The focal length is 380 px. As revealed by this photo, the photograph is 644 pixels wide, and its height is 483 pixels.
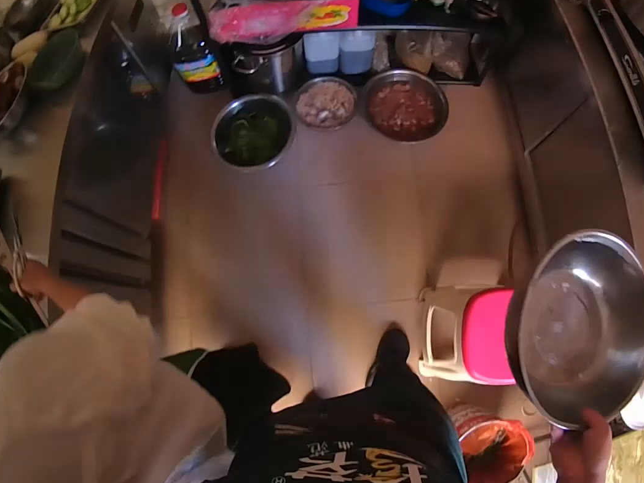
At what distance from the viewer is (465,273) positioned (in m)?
1.460

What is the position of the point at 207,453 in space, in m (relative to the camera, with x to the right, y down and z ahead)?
(-0.219, 0.371, 0.576)

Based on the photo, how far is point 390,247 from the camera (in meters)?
1.536

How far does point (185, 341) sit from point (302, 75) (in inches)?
49.30

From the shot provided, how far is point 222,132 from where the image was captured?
1567 millimetres

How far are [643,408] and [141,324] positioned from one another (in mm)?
1222

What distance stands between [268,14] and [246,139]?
560mm

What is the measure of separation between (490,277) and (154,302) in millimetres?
1373

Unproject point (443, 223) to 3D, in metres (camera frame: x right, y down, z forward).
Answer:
(0.506, -0.077, 1.518)

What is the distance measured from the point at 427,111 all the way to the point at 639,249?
43.18 inches

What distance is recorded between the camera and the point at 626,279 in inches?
15.63

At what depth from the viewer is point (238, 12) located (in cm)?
111.0

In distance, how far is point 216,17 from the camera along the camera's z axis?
43.26 inches

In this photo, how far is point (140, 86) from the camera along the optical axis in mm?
1376

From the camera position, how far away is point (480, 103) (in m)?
1.571

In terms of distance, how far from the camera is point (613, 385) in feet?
1.168

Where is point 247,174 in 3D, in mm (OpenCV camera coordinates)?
(-317, -280, 1554)
